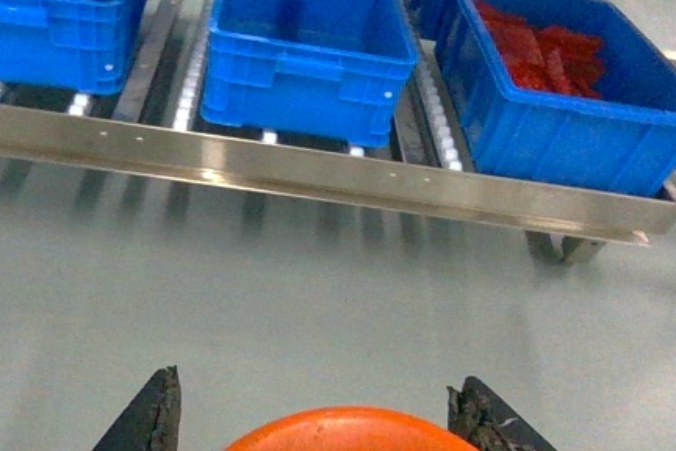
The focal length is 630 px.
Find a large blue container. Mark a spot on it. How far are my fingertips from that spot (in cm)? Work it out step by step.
Where the fingertips would meet: at (309, 364), depth ≈ 10.1 cm
Large blue container: at (293, 63), depth ≈ 96.1 cm
Ahead = object depth − fingertip depth = 96.1 − 10.1 = 86.0 cm
Right of the fingertips ≈ 5.2 cm
Down from the fingertips ≈ -26.8 cm
Distance = √(ahead² + right² + down²) = √(86.0² + 5.2² + (-26.8)²) = 90.2 cm
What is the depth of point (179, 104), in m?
1.085
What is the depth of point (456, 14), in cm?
128.4
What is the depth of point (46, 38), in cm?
99.2
